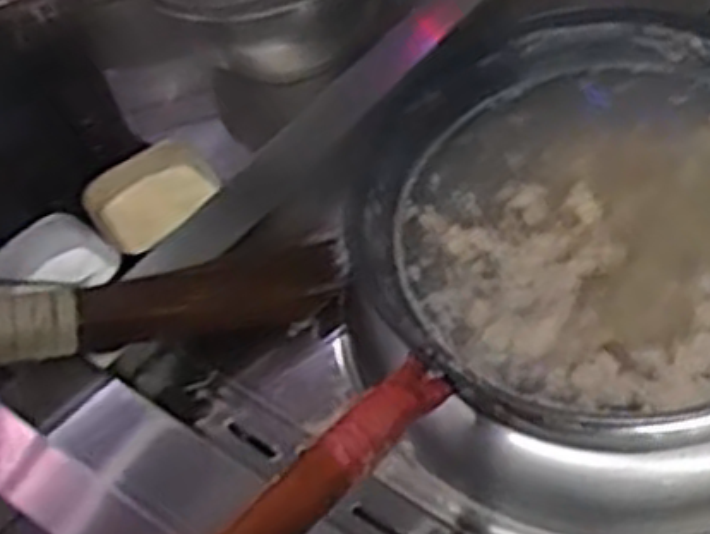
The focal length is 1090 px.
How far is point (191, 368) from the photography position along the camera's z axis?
883 millimetres

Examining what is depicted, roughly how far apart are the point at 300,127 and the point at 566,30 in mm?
241

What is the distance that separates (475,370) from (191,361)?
9.95 inches

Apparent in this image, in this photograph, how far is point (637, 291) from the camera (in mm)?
744

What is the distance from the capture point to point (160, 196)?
0.988 meters

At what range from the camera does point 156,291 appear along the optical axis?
825mm

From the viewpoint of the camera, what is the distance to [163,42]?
1071 mm

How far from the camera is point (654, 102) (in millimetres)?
848

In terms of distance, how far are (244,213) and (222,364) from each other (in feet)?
0.409

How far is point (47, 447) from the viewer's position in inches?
32.18

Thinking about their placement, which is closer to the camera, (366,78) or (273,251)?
(273,251)

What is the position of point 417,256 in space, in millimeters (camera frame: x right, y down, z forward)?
(45, -8, 791)

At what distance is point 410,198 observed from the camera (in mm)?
822

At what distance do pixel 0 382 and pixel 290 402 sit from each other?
20.9 centimetres

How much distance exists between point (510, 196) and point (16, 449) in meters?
0.392

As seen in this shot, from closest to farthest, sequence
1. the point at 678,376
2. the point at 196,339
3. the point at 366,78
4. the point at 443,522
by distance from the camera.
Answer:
the point at 678,376 < the point at 443,522 < the point at 196,339 < the point at 366,78

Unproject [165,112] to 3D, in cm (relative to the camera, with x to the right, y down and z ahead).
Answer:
(-19.0, -15.8, 113.0)

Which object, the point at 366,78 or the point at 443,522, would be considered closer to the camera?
the point at 443,522

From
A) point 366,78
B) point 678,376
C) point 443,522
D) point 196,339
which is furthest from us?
point 366,78

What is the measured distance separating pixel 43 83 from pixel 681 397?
603mm

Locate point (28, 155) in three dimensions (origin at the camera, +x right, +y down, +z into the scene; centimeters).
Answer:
(-29.4, -10.3, 103.3)

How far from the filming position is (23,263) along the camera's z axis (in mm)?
936
